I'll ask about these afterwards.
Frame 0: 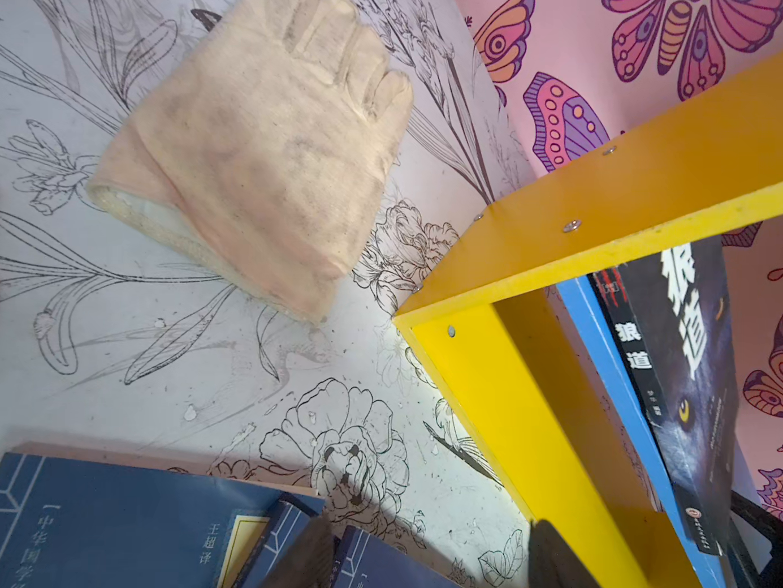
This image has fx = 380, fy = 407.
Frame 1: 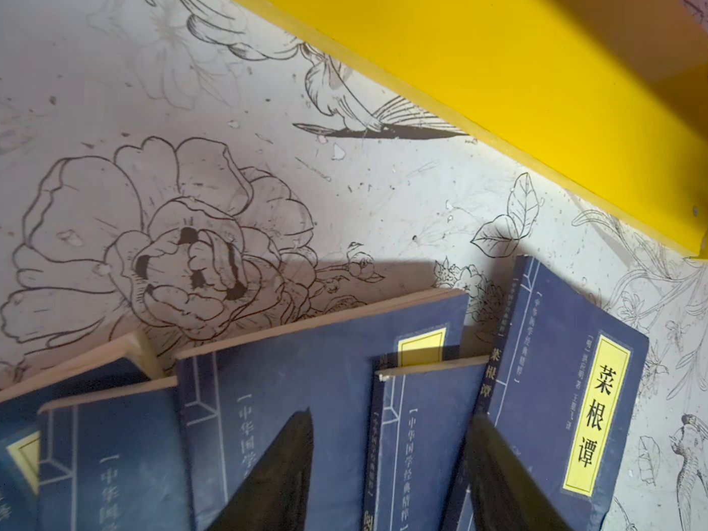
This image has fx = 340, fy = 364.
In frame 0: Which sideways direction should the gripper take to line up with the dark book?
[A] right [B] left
[B] left

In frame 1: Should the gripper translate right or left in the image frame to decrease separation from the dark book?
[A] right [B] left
[B] left

